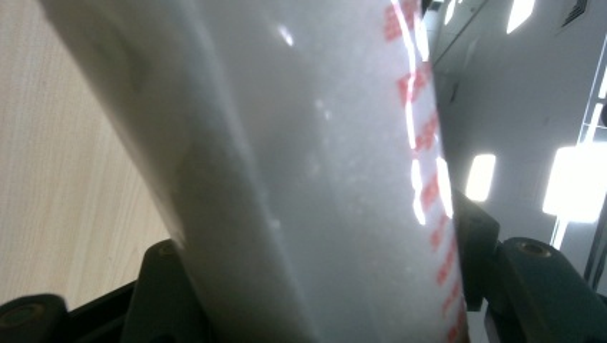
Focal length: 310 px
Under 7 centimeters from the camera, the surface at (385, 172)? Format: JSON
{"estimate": true}
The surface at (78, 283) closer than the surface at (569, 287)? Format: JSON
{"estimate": false}
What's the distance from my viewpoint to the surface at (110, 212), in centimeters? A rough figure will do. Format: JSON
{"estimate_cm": 25}
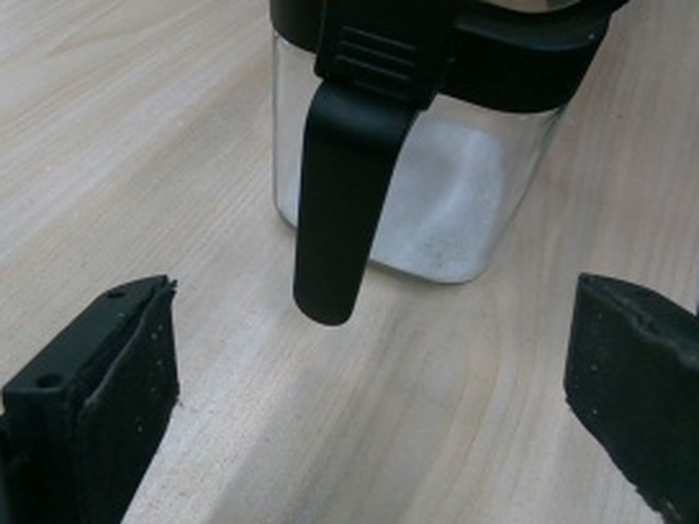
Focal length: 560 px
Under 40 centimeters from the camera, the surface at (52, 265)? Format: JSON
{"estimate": true}
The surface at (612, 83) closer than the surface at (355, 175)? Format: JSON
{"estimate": false}
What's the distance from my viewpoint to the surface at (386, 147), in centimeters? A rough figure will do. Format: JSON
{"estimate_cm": 11}
